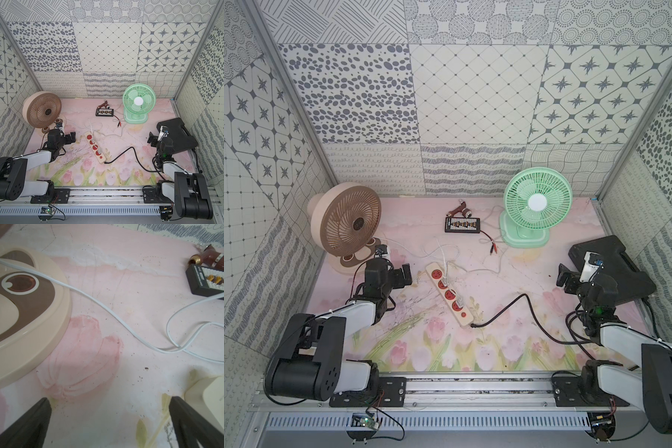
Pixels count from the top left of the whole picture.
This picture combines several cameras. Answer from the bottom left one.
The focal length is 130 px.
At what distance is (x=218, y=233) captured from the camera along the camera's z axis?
0.362 meters

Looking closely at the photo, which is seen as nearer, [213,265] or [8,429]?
[8,429]

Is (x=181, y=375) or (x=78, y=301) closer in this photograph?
(x=181, y=375)

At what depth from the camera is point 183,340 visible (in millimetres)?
200

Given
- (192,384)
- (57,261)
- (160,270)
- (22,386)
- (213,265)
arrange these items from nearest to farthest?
(22,386)
(192,384)
(57,261)
(160,270)
(213,265)

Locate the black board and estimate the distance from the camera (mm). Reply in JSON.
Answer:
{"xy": [219, 281], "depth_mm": 255}

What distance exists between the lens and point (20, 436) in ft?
0.214

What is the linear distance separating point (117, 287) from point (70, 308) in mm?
96

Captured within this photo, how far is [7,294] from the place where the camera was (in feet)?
0.491

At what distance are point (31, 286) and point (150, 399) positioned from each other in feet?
0.664

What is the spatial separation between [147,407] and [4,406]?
15.3 centimetres

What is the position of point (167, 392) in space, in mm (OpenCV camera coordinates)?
(70, 66, 160)

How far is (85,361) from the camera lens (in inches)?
6.32

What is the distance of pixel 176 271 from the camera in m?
0.278

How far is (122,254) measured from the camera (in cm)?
27.5

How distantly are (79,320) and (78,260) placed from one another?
0.131 meters

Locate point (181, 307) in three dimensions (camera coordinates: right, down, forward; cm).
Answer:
(12.6, -4.8, 23.0)

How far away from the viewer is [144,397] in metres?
0.153
